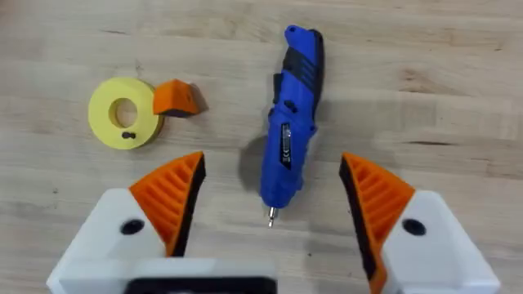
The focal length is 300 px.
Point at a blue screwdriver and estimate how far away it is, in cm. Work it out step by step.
Location: (298, 82)
Edges: (282, 207), (304, 29)
Span in the image = √((304 − 282)² + (207 − 29)²) = 179 px
Physical span ≈ 19.8 cm
Distance from the camera = focal length × physical span / span in the image = 300 × 19.8 / 179 = 33.2 cm
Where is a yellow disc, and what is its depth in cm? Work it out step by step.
Location: (118, 88)
Edges: (112, 79), (134, 147)
Span in the image = √((134 − 112)² + (147 − 79)²) = 71 px
Physical span ≈ 8.8 cm
Distance from the camera = focal length × physical span / span in the image = 300 × 8.8 / 71 = 37.2 cm
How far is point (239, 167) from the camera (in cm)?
37.3
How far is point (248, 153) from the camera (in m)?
0.372
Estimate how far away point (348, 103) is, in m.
0.361
